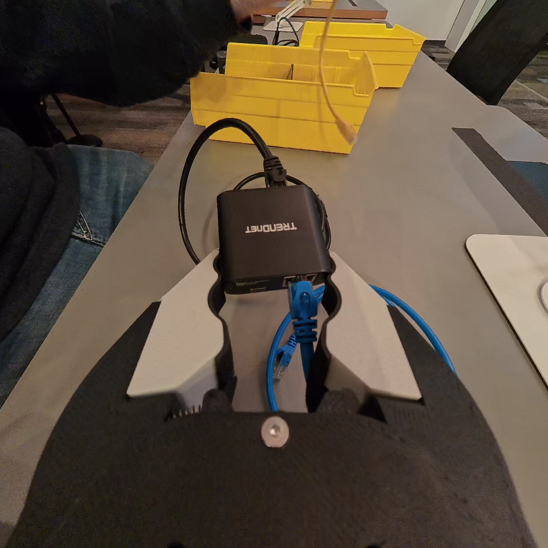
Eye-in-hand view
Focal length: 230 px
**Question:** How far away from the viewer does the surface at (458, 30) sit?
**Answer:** 3.511m

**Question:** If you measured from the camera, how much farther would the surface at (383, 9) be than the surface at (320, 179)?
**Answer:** 0.919m

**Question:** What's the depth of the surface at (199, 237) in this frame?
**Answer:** 0.295m

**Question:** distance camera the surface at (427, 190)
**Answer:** 0.365m

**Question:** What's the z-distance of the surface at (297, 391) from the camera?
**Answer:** 0.194m

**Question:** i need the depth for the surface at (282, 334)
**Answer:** 0.209m

